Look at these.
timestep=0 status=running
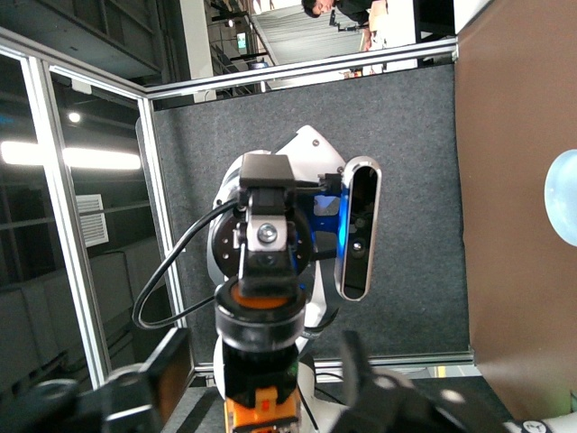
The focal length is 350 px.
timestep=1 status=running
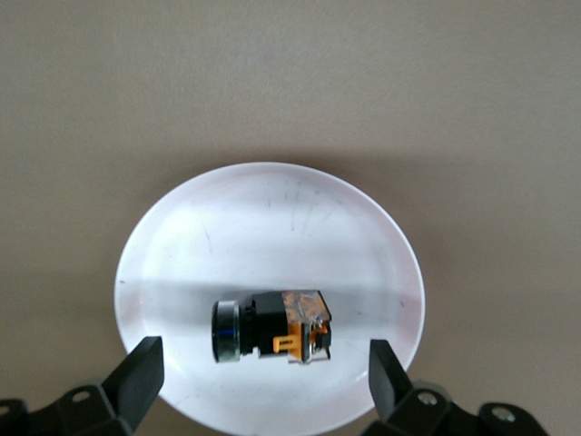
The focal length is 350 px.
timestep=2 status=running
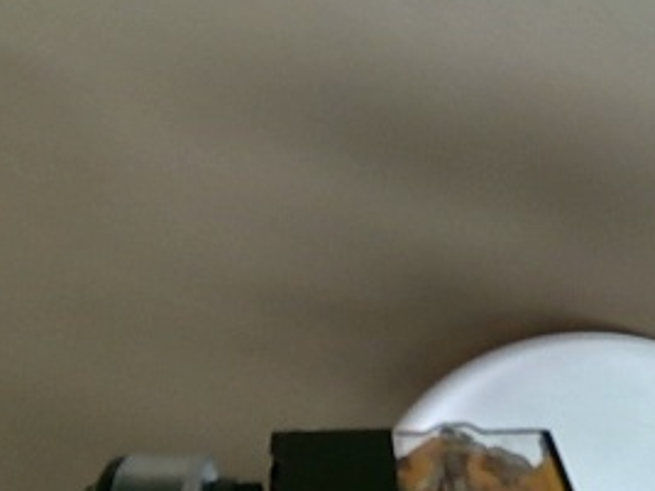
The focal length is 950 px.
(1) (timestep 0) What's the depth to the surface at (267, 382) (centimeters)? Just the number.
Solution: 18.7
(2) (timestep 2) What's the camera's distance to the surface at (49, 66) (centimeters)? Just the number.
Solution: 40.7
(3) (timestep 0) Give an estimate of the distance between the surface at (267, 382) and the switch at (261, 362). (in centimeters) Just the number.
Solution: 1.4
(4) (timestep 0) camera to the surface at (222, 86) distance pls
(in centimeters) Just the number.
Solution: 132.2
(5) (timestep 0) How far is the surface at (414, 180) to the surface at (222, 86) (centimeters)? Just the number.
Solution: 82.0
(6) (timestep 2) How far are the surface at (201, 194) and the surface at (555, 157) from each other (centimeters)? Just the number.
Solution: 14.9
